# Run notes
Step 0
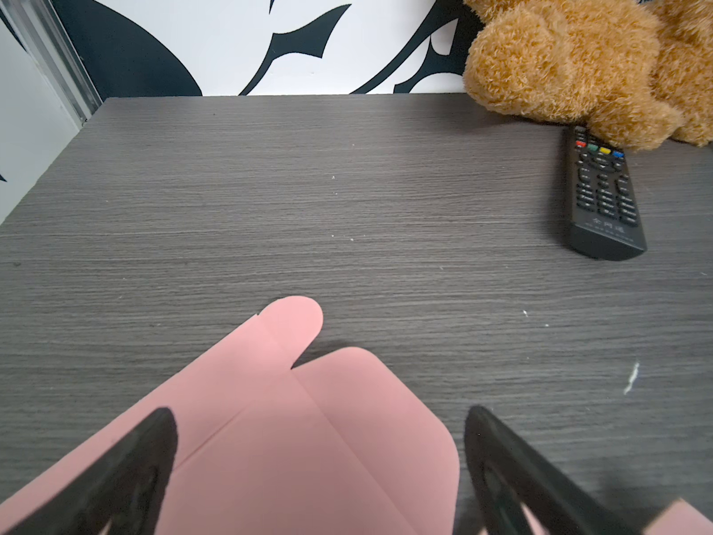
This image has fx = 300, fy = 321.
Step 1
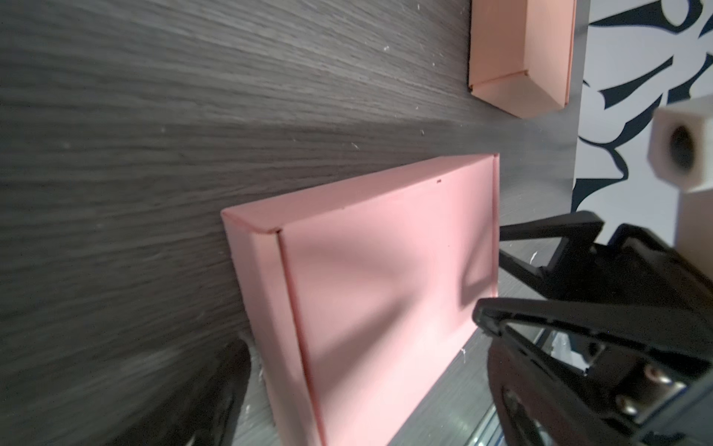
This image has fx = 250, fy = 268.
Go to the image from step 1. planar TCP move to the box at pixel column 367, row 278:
1 millimetre to the right, 29 millimetres up.
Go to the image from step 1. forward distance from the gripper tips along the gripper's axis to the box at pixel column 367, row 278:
8 millimetres.
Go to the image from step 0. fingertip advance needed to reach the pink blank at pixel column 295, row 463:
23 millimetres.
